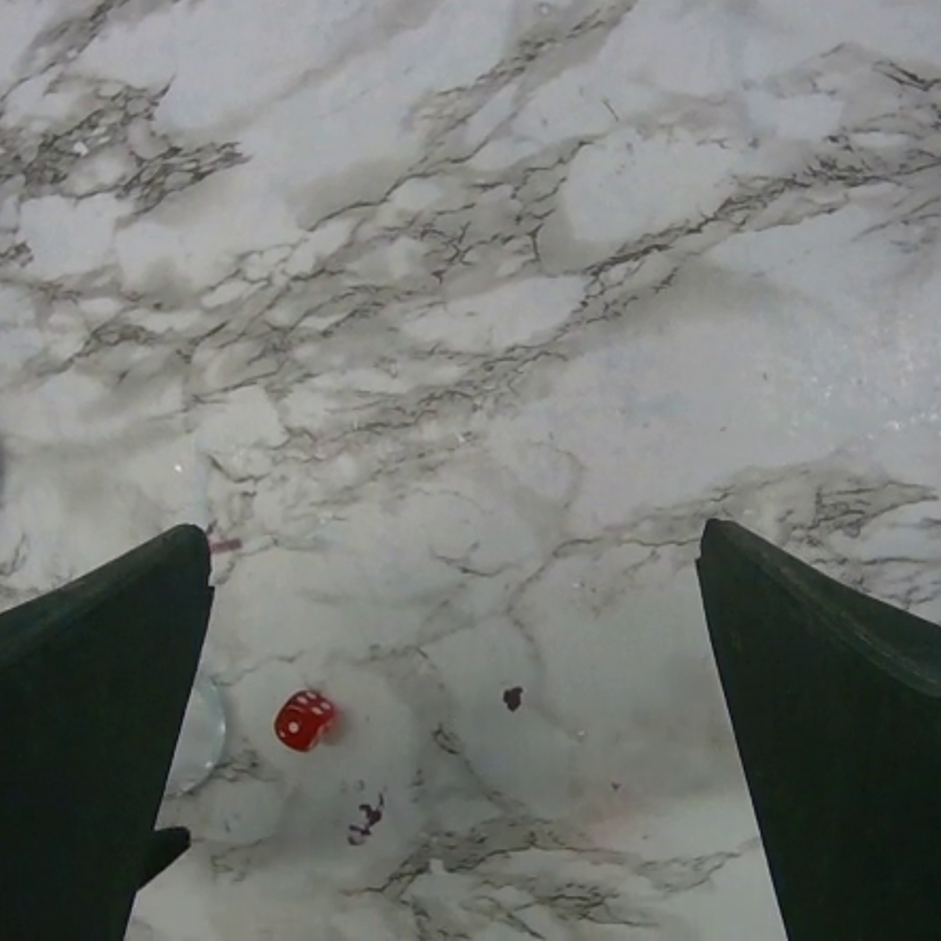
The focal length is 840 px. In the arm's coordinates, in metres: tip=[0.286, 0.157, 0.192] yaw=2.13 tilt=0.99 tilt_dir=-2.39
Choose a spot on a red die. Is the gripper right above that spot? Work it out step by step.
Red die: at (306, 716)
Where the gripper would land: (609, 527)
Offset right in the picture ≈ -0.121 m
Offset up in the picture ≈ -0.073 m
Picture right, in the arm's axes = (cos(yaw), sin(yaw)) = (cos(2.13), sin(2.13)) = (-0.531, 0.848)
Picture up, in the arm's axes = (-sin(yaw), cos(yaw)) = (-0.848, -0.531)
Move = offset right × picture right + offset up × picture up = -0.121 × (-0.531, 0.848) + (-0.073) × (-0.848, -0.531) = (0.126, -0.064) m
New position = tip + move = (0.286, 0.157) + (0.126, -0.064) = (0.412, 0.093) m
Length of the move = √(0.126² + (-0.064)²) = 0.141 m
Lined up (within 0.02 m)? 0.141 ≥ 0.02, so no
